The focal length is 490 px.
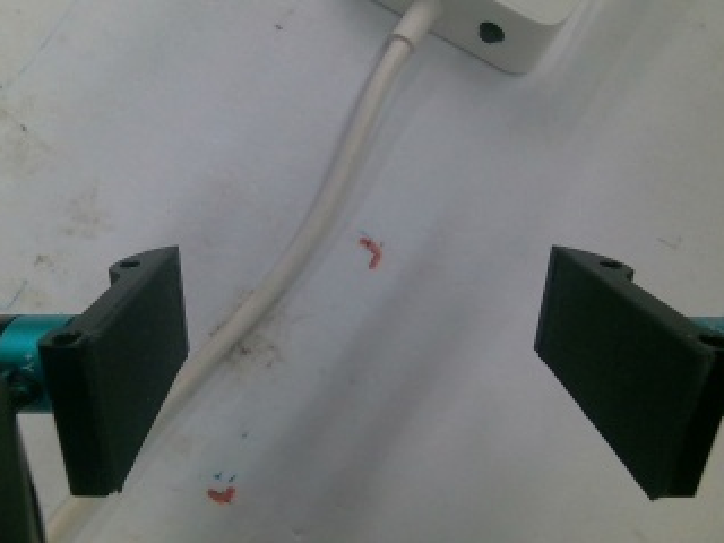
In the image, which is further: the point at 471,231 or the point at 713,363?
the point at 471,231

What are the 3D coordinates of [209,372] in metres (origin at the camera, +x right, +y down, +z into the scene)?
(-0.053, 0.035, 0.166)

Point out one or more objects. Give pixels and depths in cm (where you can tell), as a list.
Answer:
- cord [315, 227]
- strip [505, 28]: 16.4 cm
- white table cover [519, 170]: 18.0 cm

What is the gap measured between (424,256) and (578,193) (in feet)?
0.193

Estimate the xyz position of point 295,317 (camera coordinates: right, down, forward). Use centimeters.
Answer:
(-2.4, 1.6, 17.0)

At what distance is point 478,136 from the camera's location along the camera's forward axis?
181 mm

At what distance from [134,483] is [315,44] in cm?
17.0

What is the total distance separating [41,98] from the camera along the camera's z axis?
17.7 cm

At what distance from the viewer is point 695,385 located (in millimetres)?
73

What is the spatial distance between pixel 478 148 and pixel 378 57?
5.0 cm

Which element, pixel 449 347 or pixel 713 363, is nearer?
pixel 713 363

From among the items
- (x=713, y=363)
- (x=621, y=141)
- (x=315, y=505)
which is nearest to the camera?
(x=713, y=363)

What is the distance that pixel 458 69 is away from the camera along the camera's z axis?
184mm

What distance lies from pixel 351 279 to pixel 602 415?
0.095 meters

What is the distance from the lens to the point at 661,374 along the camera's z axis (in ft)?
0.261

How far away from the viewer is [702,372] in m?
0.072

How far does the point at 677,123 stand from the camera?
184mm

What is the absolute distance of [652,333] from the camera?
0.081m
